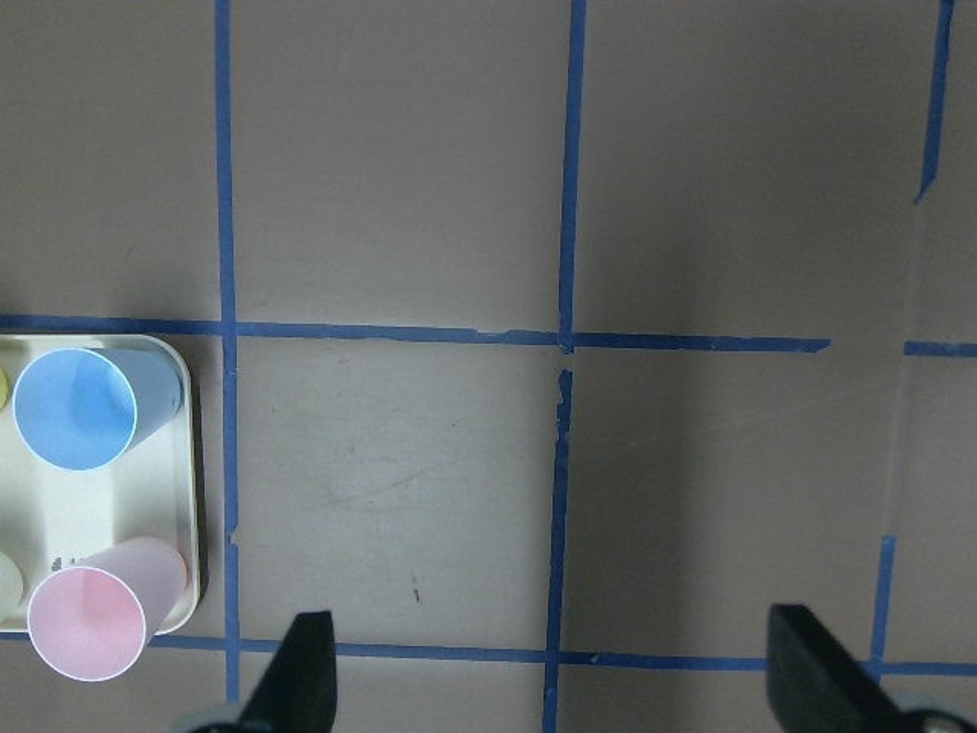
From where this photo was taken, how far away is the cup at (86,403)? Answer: 47.7 centimeters
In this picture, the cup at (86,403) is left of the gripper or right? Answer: left
